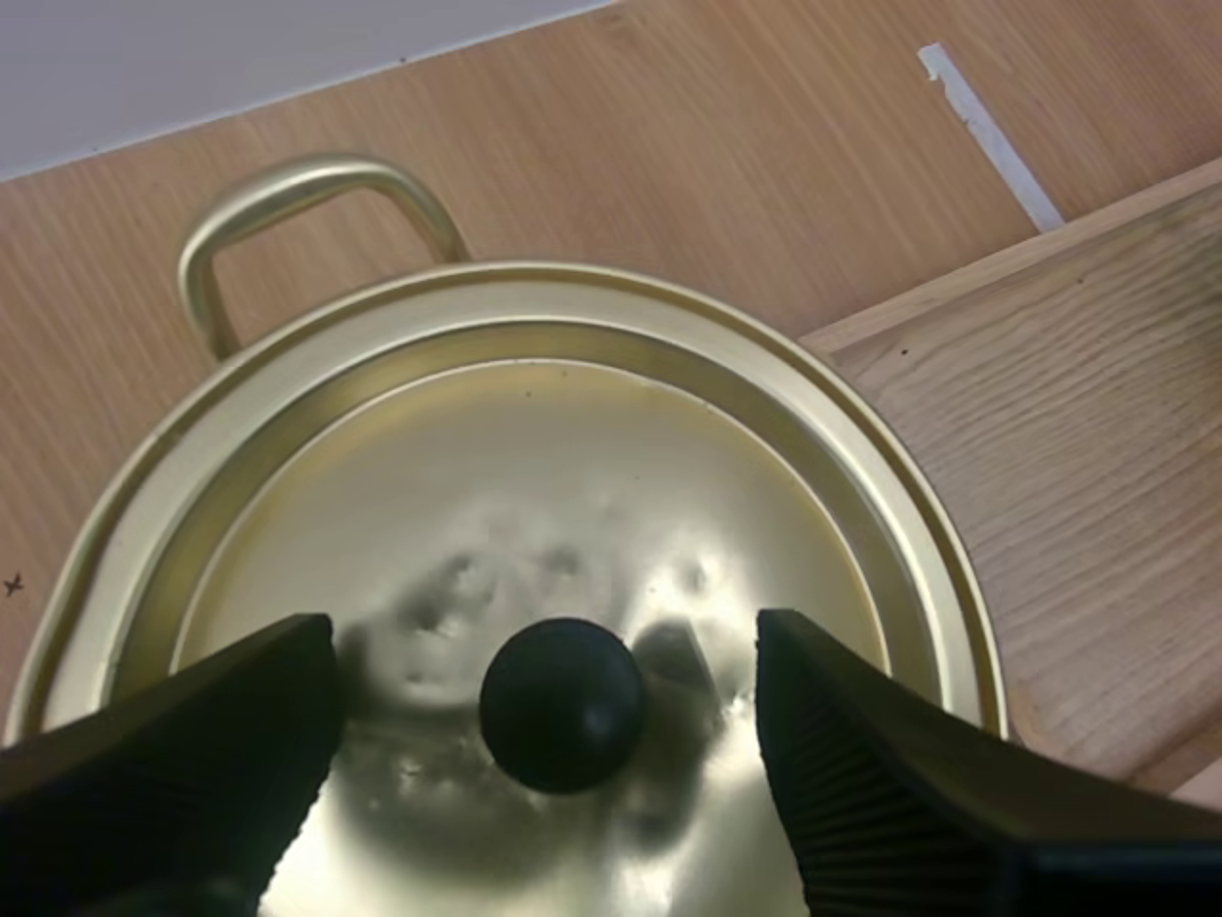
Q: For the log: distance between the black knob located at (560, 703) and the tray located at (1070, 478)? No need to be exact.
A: 197mm
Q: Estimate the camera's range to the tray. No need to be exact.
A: 230mm
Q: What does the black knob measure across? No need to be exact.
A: 25mm
